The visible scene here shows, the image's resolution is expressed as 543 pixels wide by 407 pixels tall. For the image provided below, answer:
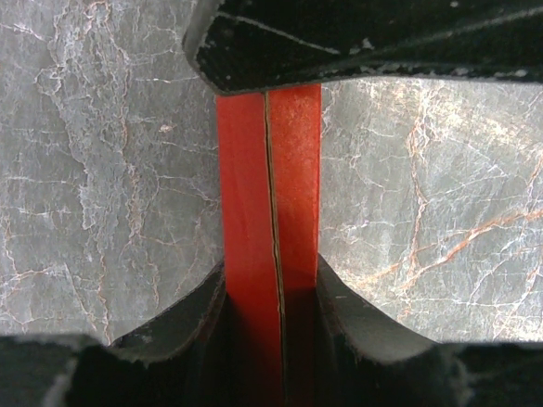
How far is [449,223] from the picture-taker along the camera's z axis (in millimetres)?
182

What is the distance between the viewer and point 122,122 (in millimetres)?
174

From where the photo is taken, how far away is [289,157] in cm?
9.7

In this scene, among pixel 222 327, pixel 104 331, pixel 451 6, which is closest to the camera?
pixel 451 6

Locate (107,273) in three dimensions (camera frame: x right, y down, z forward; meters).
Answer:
(-0.077, 0.033, 0.189)

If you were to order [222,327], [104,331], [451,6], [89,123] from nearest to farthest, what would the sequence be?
[451,6] → [222,327] → [89,123] → [104,331]

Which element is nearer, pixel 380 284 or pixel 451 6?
pixel 451 6

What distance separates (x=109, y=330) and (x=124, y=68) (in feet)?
0.404

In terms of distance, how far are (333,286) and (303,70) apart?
64 mm

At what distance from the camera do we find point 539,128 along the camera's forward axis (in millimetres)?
172

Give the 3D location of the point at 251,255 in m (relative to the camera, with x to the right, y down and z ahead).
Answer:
(-0.005, 0.013, 0.100)

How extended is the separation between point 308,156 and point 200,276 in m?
0.110

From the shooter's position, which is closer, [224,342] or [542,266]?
[224,342]

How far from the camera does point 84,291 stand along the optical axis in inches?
7.53

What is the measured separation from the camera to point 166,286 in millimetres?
190

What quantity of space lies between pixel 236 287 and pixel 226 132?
39 mm

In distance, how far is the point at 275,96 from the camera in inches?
3.64

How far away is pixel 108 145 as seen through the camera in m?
0.176

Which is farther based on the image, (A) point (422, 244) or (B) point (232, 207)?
(A) point (422, 244)

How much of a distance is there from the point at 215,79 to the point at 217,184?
11.7 centimetres

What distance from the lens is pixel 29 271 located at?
19.0 centimetres

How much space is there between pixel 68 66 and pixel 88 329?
0.122 m

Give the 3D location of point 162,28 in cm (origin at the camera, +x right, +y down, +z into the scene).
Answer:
(-4.5, -7.2, 16.6)
